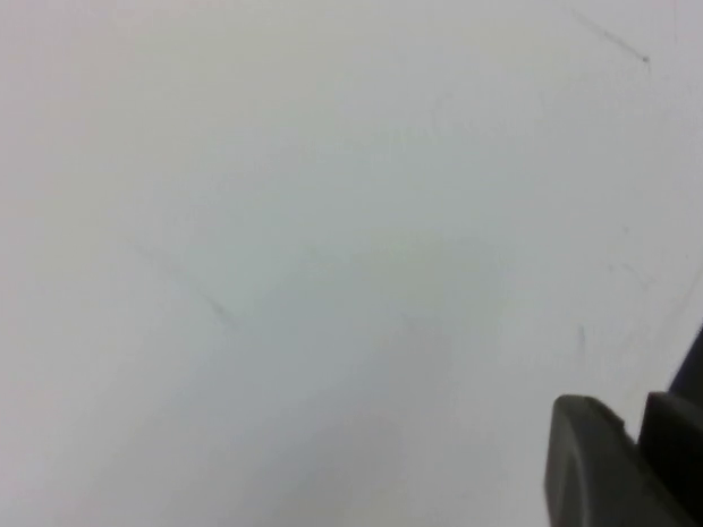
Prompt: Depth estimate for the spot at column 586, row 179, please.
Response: 339 millimeters

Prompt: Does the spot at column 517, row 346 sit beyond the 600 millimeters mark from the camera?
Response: nope

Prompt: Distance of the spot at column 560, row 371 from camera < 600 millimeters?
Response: yep

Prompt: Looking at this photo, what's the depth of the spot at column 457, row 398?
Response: 302 millimeters

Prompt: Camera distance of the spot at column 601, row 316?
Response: 385 millimeters

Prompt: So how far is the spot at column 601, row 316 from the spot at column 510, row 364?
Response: 88 millimeters

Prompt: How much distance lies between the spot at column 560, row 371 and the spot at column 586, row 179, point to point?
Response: 101 millimeters

